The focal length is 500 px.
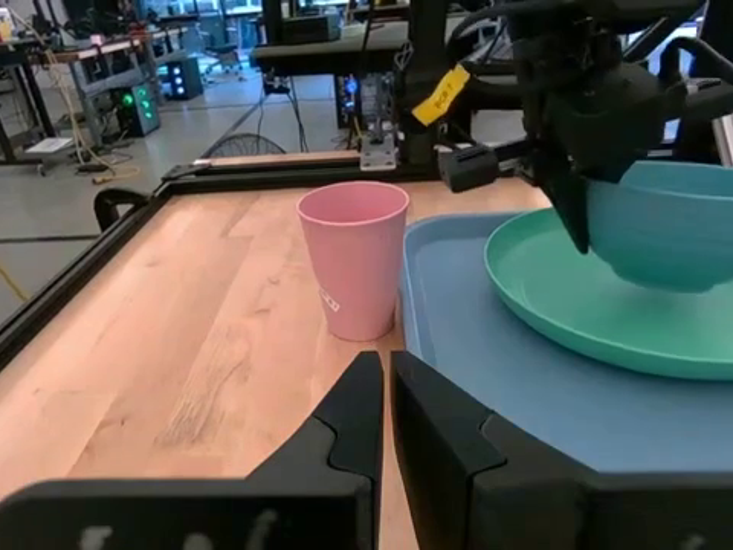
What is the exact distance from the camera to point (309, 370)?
37.0 centimetres

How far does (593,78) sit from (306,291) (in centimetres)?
28.8

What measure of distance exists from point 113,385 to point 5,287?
2.34m

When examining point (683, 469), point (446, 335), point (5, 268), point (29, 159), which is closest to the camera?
point (683, 469)

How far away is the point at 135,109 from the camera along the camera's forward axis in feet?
13.04

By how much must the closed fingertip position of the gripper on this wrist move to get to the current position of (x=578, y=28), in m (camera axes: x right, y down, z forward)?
(0.114, -0.158, 0.173)

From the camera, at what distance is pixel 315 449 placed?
63mm

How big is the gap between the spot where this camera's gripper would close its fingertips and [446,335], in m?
0.29

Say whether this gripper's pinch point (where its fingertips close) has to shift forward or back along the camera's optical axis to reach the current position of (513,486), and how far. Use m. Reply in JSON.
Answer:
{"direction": "back", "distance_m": 0.059}

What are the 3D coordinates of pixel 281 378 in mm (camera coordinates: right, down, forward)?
(-64, 77, 364)

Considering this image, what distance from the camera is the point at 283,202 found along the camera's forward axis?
2.216ft

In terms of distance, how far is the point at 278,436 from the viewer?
316 millimetres

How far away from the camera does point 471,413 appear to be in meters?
0.08

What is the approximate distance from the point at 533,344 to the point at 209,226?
0.41 m

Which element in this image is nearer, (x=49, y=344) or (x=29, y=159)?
(x=49, y=344)

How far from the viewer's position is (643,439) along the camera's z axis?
11.91 inches

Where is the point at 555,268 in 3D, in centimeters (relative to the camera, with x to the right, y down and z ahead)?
(17.0, -0.6, 46.2)

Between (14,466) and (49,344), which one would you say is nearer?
(14,466)

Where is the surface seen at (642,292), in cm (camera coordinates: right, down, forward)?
(22.9, 1.5, 42.6)

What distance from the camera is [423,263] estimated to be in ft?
1.63

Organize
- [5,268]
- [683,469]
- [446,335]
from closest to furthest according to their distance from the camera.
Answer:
1. [683,469]
2. [446,335]
3. [5,268]

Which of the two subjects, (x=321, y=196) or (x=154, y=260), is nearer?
(x=321, y=196)

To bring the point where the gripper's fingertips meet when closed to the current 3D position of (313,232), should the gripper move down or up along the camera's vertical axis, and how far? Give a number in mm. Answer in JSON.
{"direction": "up", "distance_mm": 50}

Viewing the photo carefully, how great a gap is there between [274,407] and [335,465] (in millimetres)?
293

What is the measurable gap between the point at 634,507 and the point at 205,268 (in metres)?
0.52

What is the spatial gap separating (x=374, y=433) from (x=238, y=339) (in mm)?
355

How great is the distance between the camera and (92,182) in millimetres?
3282
